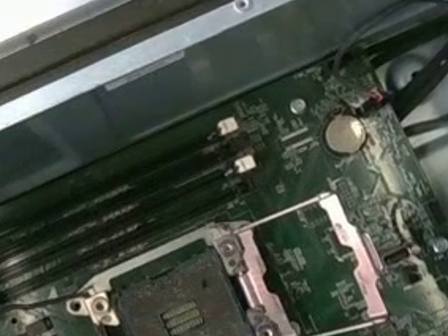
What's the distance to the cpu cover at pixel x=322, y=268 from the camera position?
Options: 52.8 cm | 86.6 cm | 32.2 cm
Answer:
32.2 cm
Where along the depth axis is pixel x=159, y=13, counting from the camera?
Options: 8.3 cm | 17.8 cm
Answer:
17.8 cm
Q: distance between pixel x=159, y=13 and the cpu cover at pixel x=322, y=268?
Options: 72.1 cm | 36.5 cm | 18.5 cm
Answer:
18.5 cm
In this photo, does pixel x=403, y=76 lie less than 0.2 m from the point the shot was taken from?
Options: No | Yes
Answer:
No
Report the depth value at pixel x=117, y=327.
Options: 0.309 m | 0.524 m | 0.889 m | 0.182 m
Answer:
0.309 m
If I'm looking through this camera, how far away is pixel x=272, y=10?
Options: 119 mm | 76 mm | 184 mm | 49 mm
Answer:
184 mm
